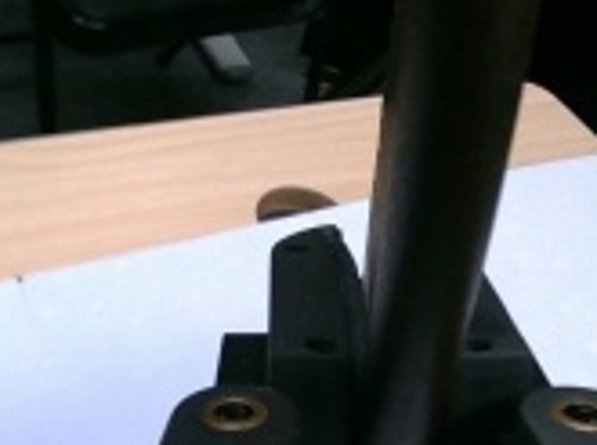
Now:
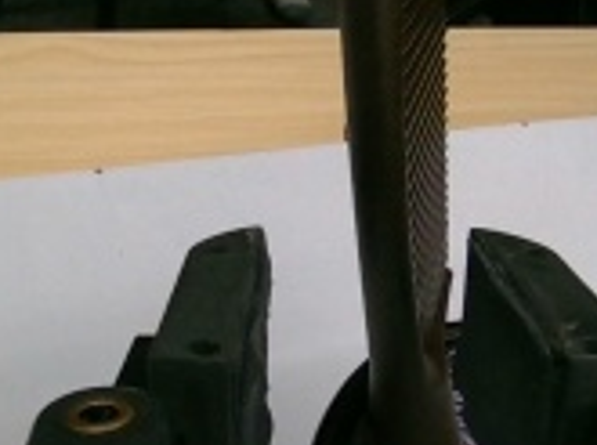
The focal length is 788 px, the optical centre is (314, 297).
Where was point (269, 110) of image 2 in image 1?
[183, 199]
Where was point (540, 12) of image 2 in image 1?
hidden
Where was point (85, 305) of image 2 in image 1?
[9, 410]
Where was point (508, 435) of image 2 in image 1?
on the gripper
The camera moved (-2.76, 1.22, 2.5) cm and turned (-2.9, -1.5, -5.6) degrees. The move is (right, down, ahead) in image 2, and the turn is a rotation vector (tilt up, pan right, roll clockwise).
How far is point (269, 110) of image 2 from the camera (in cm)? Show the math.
Match in image 1: (183, 199)
Lens distortion: small
Without the rotation = (183, 199) rotated by (2.9, 1.5, 5.6) degrees = (215, 147)
Shift in x = 215 - 269 = -54 px
Pixels from centre = 215 - 314 = -99 px
Depth = (focal length * move right - pixels from centre * move ahead) / shift = (788 * (-2.76) - (-99) * 2.5) / (-54) = (-2174.88 - (-247.5)) / (-54) = -1927.38 / (-54) = 35.7 cm
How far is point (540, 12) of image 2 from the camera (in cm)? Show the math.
Match in image 1: hidden, so can't triangulate
Estimated depth ~ 130.3 cm
